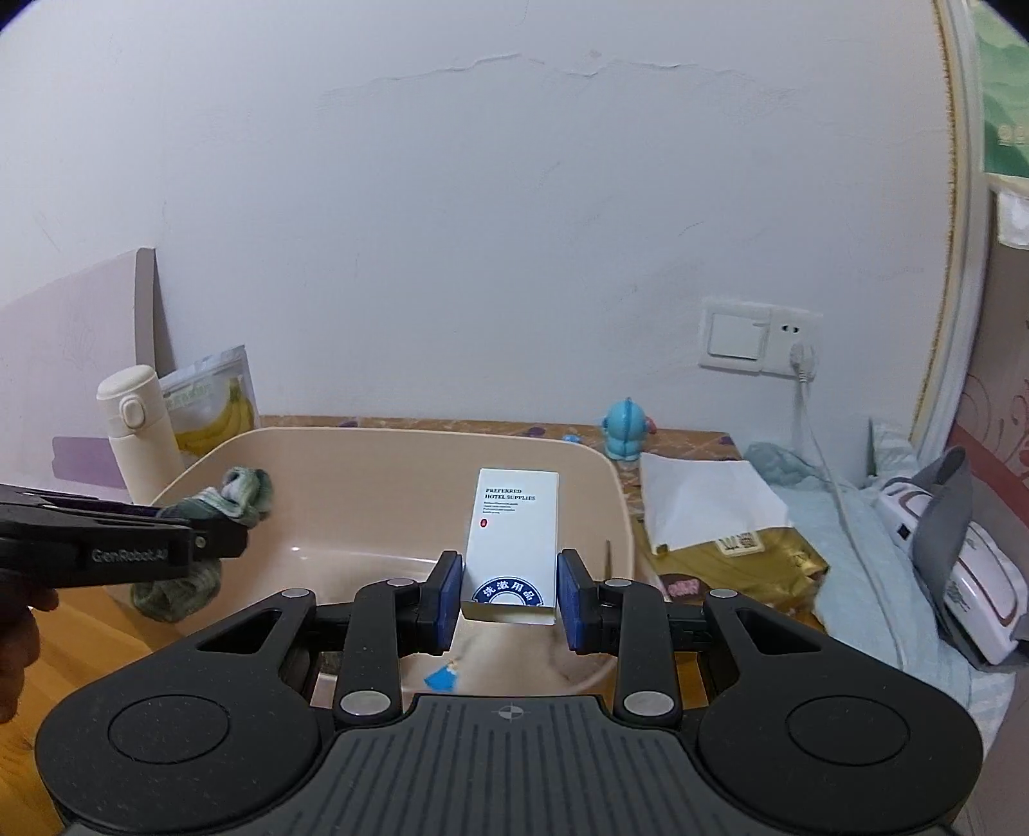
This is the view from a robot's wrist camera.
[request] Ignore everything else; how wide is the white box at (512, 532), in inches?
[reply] 1.0 in
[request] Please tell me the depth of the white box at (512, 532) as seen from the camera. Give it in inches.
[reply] 5.6 in
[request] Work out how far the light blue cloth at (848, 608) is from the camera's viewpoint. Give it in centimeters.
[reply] 30.7 cm
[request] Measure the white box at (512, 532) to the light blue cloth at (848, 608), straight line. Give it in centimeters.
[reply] 33.9 cm
